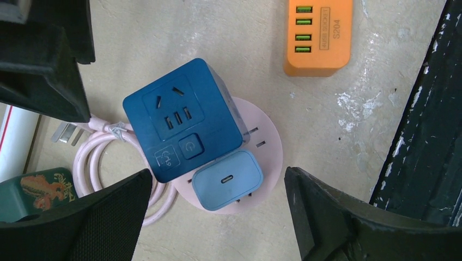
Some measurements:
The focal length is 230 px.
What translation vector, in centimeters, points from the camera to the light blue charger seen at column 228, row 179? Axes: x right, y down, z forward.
(-0.4, 2.8, 14.3)
